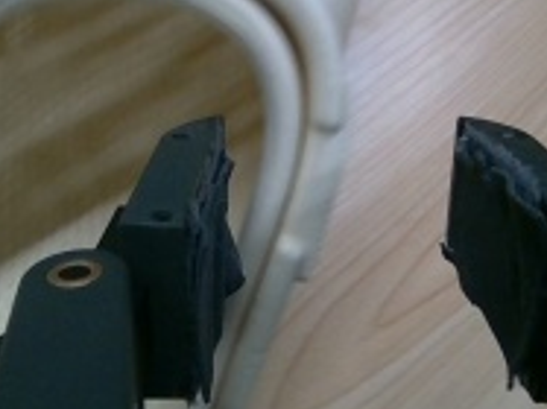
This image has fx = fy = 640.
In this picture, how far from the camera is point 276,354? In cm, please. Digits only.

17.8

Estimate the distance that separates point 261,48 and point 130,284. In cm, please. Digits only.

5.7

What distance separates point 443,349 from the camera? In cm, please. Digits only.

18.6

